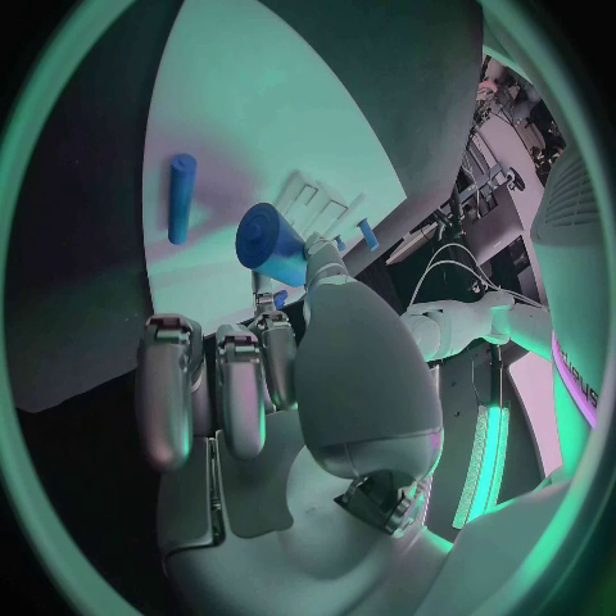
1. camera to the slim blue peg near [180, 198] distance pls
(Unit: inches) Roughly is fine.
3 in
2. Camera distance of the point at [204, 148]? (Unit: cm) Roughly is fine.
7 cm
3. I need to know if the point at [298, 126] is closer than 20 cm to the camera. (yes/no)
yes
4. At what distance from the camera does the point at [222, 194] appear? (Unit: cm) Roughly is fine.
11 cm
